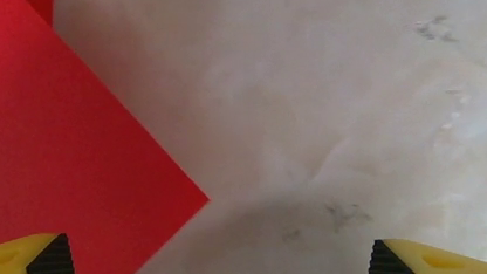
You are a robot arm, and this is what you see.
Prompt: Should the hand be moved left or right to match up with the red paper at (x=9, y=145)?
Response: That's left.

